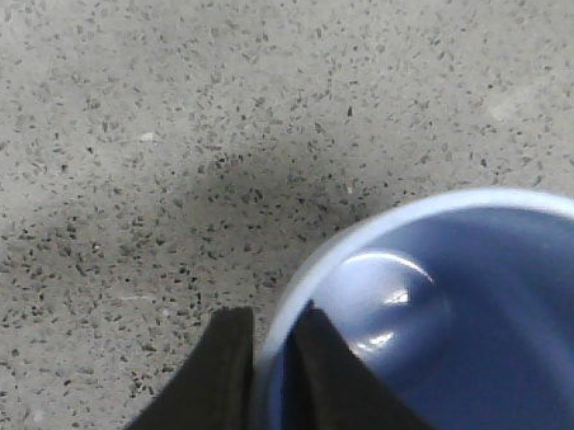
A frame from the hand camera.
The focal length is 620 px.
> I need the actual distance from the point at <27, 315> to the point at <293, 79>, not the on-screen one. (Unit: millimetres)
123 mm
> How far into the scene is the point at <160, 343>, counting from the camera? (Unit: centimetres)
20.9 cm
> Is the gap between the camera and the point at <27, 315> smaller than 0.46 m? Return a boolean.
true
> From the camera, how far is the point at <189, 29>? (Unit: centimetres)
22.3 cm
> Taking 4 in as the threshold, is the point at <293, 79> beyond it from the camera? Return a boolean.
true
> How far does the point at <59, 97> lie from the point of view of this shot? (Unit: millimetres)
213 mm
